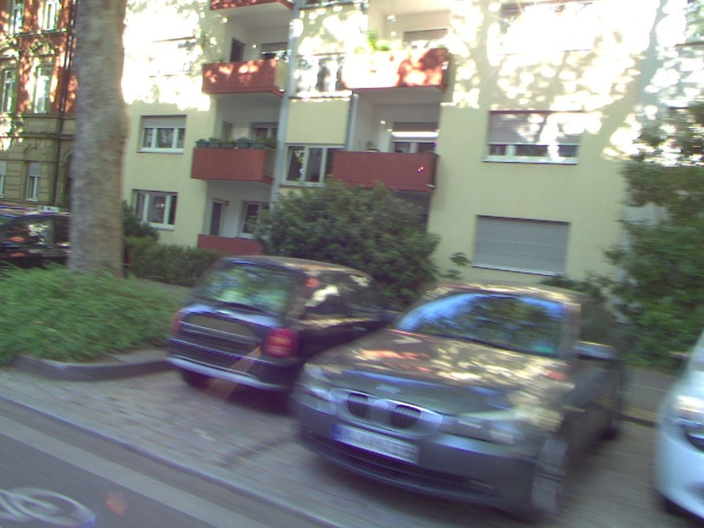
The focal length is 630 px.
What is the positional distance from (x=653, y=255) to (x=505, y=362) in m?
8.92

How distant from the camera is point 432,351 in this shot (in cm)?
476

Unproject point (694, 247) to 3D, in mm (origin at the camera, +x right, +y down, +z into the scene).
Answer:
(6161, -294, 11572)

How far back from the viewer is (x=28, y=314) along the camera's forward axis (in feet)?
22.8

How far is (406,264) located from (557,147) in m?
5.34

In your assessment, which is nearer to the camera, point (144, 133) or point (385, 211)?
point (385, 211)

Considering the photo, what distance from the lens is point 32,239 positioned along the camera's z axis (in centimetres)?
1034

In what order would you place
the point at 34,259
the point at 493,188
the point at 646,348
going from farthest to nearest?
the point at 493,188, the point at 646,348, the point at 34,259

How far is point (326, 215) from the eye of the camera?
50.4 feet

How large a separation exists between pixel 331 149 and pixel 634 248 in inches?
391

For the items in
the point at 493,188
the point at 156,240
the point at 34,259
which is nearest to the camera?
the point at 34,259

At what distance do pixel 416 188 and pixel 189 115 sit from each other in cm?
971

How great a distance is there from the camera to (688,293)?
39.0 feet

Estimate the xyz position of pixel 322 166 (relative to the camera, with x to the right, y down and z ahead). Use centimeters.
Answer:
(-96, -292, 1958)

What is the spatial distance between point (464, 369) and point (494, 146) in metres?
14.0

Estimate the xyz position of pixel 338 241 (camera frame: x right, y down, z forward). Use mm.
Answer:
(-317, -515, 14657)

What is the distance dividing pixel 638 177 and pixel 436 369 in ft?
32.4

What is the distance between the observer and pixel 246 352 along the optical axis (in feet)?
18.7

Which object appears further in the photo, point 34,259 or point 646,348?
point 646,348

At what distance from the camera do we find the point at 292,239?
15055 mm

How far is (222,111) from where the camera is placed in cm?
2195

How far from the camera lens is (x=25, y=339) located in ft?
21.1

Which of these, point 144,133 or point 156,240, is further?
point 144,133
